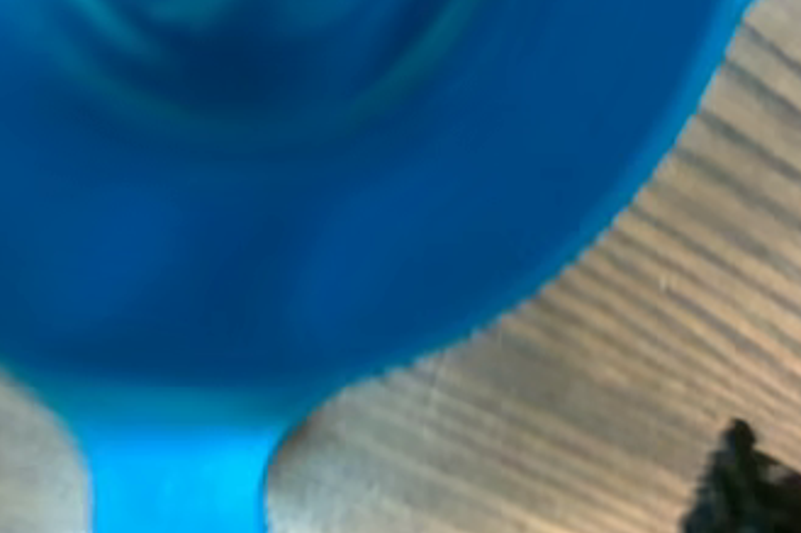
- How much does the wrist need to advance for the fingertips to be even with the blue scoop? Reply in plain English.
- The gripper's remaining advance to be level with the blue scoop is 1.4 inches.
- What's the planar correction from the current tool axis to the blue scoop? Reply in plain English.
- The planar move that aligns the end effector with the blue scoop is 0.8 inches left and 1.7 inches up.
